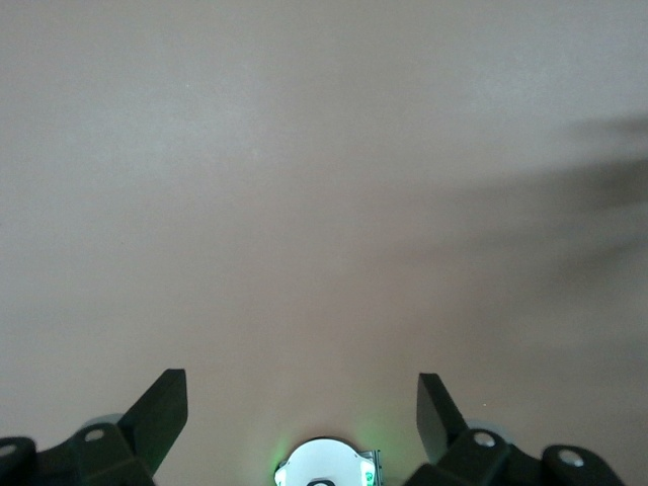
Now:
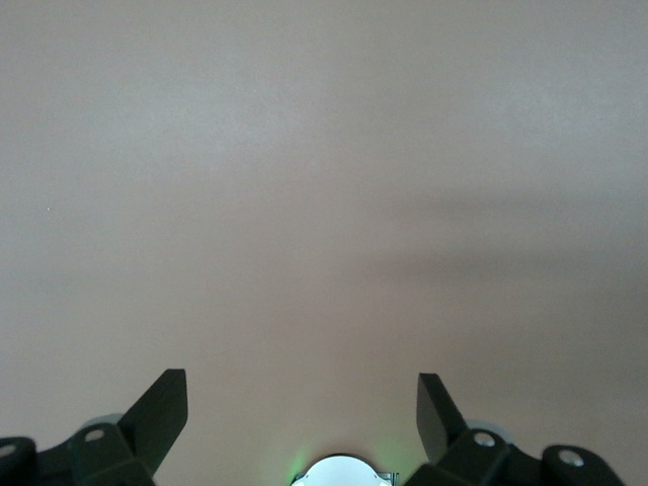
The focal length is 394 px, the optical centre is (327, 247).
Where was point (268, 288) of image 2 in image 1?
[230, 279]
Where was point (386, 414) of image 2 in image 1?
[361, 393]
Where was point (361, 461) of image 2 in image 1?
[341, 442]
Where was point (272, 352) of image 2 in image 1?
[242, 343]
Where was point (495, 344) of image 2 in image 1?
[461, 314]
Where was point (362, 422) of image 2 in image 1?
[339, 404]
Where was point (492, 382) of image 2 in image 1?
[462, 351]
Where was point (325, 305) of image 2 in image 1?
[288, 290]
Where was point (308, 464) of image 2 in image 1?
[290, 450]
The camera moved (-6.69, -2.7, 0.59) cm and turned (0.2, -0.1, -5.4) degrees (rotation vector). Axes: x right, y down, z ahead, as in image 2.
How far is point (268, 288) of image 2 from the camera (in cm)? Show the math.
Same point in image 1: (230, 279)
Lens distortion: small
With the camera's turn undone = (230, 279) rotated by (-0.2, 0.1, 5.4) degrees = (228, 271)
Disparity in x = 228 - 268 = -40 px
Pixels from centre = 228 - 327 = -99 px
Depth = (focal length * move right - pixels from centre * move ahead) / disparity = (394 * (-6.69) - (-99) * 0.59) / (-40) = (-2635.86 - (-58.41)) / (-40) = -2577.45 / (-40) = 64.4 cm
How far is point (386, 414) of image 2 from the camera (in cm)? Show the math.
Same point in image 1: (361, 393)
Lens distortion: small
With the camera's turn undone = (361, 393) rotated by (-0.2, 0.1, 5.4) degrees = (348, 397)
Disparity in x = 348 - 386 = -38 px
Pixels from centre = 348 - 327 = 21 px
Depth = (focal length * move right - pixels from centre * move ahead) / disparity = (394 * (-6.69) - 21 * 0.59) / (-38) = (-2635.86 - 12.39) / (-38) = -2648.25 / (-38) = 69.7 cm
